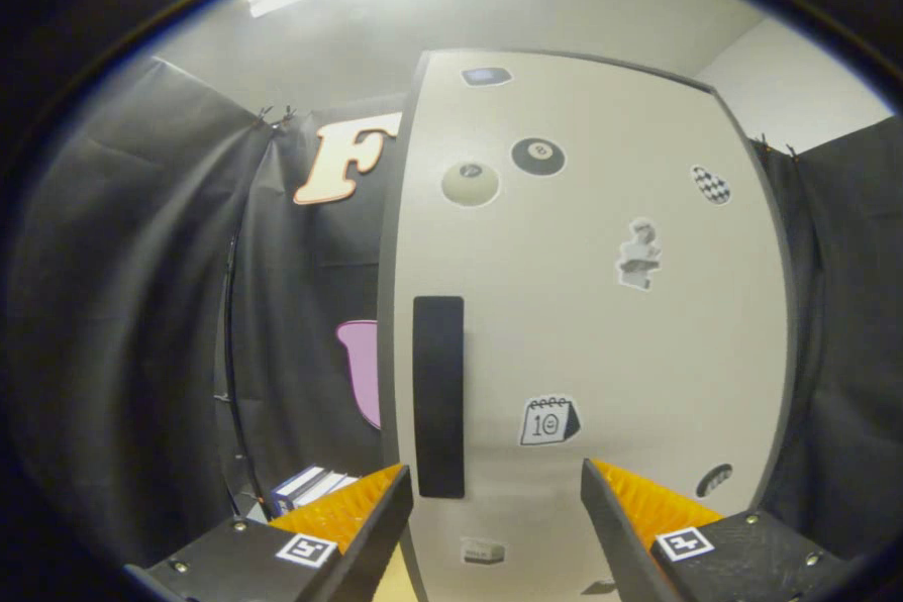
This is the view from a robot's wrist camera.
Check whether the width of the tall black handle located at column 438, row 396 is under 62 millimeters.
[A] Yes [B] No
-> [A] Yes
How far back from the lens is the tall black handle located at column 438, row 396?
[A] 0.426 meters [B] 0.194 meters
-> [B] 0.194 meters
